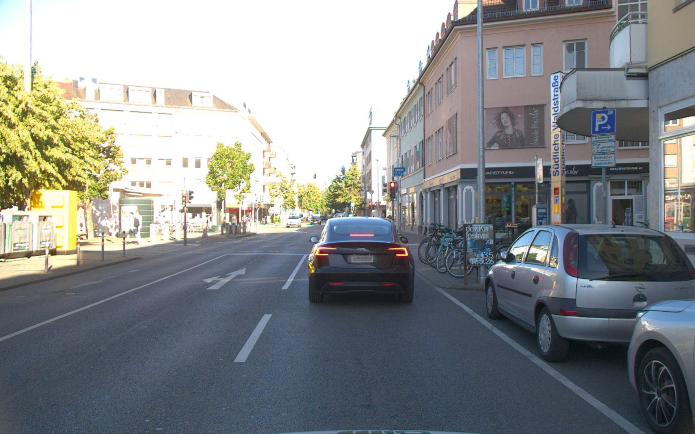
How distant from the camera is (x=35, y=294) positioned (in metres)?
12.6

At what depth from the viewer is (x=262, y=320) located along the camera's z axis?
8.39 meters

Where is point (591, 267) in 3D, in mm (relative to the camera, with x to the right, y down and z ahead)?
(2439, 522, 5985)

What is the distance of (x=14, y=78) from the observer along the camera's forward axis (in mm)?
20707

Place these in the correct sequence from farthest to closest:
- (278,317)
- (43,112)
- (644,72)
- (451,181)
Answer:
(451,181), (43,112), (644,72), (278,317)

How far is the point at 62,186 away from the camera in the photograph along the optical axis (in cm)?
2392

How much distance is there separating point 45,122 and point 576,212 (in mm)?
25051

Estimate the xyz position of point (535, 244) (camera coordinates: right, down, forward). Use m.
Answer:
(2.22, 0.36, 7.13)

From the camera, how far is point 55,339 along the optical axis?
24.2ft

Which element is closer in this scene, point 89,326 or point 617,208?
point 89,326

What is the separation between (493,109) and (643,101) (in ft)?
60.3

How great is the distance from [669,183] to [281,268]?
9901 mm

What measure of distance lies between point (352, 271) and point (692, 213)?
7808 mm

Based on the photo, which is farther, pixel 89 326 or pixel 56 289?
pixel 56 289

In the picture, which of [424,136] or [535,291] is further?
[424,136]

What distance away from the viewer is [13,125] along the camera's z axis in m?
20.3

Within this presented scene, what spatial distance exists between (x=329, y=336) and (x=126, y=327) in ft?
9.58

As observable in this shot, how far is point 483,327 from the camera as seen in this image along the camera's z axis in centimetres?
800

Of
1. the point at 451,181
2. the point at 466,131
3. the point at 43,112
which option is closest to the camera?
the point at 43,112

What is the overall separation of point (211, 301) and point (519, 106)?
2405 cm

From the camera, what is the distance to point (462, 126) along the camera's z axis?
1237 inches

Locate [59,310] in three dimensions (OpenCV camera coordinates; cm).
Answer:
(-491, 155, 978)

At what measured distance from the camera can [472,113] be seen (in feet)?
103
